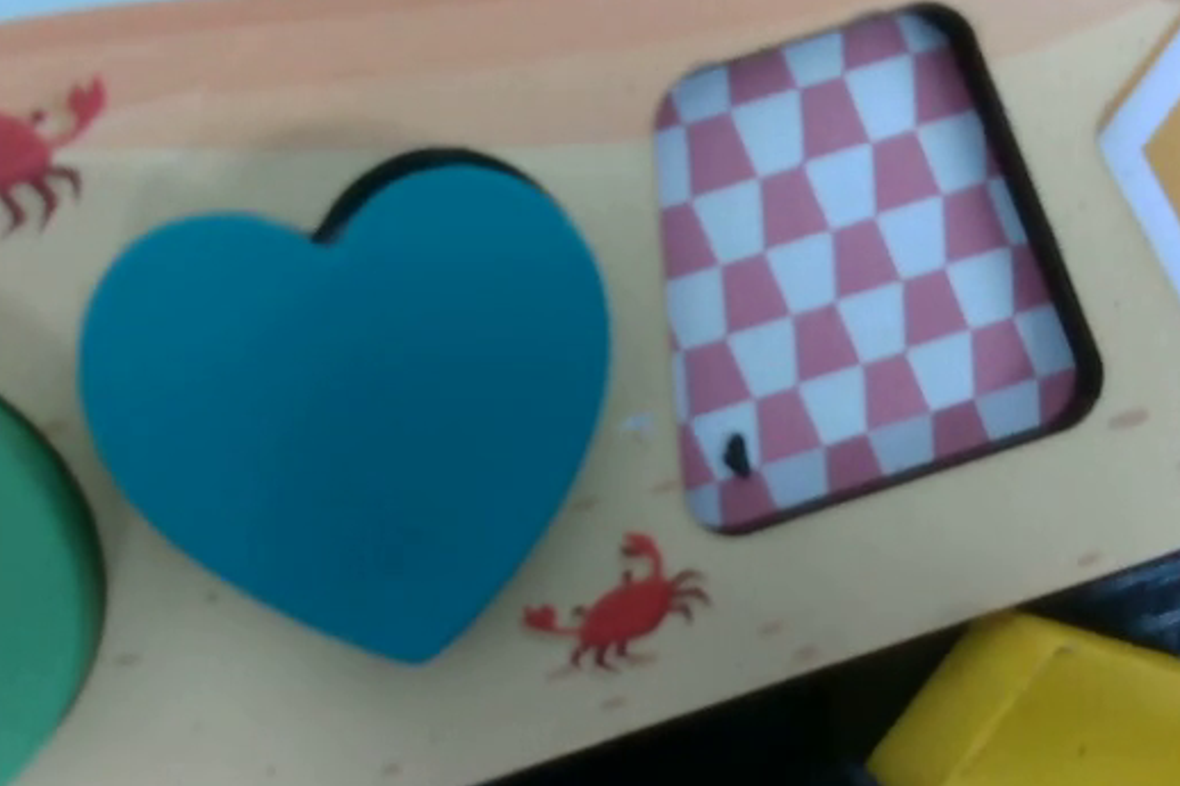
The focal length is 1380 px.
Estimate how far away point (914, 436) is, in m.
0.109
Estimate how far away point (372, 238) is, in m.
0.091
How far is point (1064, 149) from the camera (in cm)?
10.3
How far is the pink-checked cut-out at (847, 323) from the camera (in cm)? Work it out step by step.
Physical size ≈ 3.4 cm
Opposite edges: (760, 53), (898, 478)
Apparent size = sqrt((898 - 760)^2 + (478 - 53)^2) = 447 px
Distance = focal length * physical size / apparent size = 1380 * 3.4 / 447 = 10.5 cm
